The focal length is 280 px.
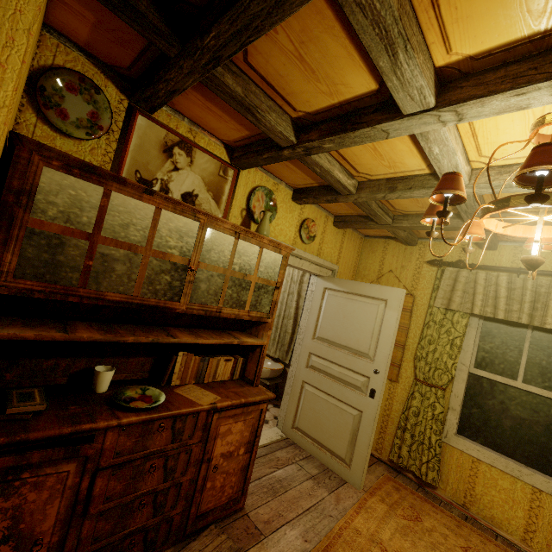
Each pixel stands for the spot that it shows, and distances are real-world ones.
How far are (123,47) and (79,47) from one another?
321 mm

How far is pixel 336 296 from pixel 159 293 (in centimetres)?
228

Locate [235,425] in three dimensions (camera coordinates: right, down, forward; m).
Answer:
(-0.30, 1.13, 2.09)

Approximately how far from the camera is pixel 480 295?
2.98 m

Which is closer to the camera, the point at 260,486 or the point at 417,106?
the point at 417,106

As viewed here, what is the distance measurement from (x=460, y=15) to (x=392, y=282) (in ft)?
10.4

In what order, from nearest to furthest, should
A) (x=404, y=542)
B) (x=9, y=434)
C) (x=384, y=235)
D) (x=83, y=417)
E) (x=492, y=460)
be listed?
(x=9, y=434) < (x=83, y=417) < (x=404, y=542) < (x=492, y=460) < (x=384, y=235)

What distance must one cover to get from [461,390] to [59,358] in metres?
3.73

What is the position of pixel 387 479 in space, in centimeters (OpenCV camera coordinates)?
(127, 230, 313)

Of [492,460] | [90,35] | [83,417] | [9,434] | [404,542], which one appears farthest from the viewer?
[492,460]

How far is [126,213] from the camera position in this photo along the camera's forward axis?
1467mm

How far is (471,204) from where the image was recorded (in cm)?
216

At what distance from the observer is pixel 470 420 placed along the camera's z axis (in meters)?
3.05

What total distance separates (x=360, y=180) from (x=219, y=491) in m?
2.75

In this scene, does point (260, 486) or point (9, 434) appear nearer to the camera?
point (9, 434)

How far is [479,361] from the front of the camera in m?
3.09

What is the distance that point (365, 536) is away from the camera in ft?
7.44

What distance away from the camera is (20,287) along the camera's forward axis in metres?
1.23

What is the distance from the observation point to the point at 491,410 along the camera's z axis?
2.95m

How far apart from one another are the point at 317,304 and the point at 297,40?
276 centimetres

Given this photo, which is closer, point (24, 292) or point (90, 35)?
point (24, 292)

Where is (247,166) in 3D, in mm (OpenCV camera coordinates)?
(-252, -960, 2410)

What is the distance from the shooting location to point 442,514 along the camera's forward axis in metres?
2.76
